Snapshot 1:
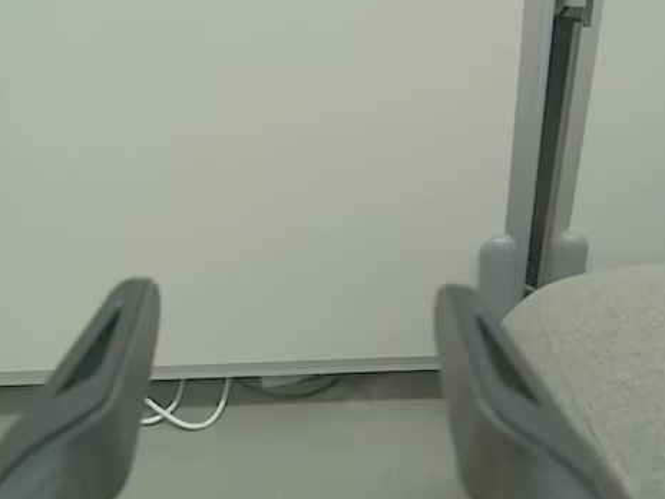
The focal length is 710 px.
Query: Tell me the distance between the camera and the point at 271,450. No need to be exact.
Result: 83 centimeters
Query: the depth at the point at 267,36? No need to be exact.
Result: 70 centimeters
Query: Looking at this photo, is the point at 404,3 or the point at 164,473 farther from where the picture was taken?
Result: the point at 164,473
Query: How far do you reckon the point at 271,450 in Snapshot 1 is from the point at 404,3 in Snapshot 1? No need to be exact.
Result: 52 centimeters
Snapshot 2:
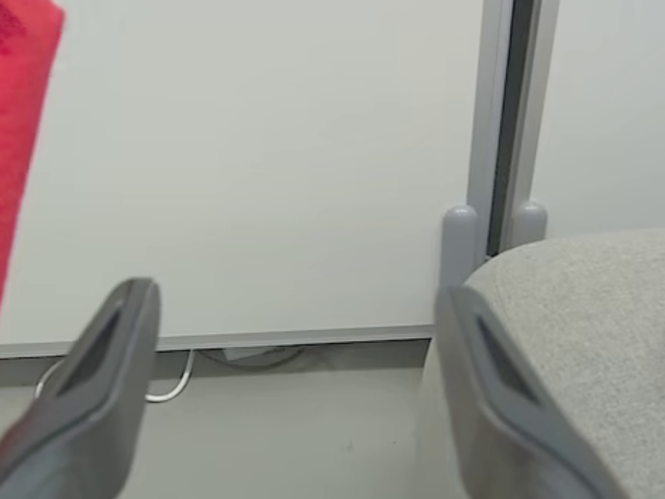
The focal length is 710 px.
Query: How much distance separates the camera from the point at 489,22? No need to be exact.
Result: 71 centimeters
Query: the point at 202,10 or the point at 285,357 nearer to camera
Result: the point at 202,10
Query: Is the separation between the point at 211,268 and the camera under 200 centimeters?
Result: yes
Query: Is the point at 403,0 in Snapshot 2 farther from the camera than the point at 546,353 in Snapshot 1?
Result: yes
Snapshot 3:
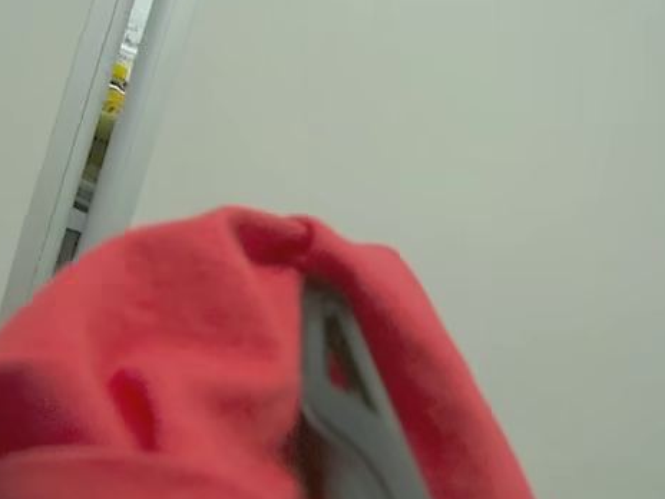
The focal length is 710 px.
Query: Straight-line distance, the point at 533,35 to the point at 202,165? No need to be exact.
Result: 38 centimeters
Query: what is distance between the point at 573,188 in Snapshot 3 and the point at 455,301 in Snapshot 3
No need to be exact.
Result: 19 centimeters
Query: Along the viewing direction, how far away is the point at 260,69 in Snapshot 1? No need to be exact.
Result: 71 centimeters
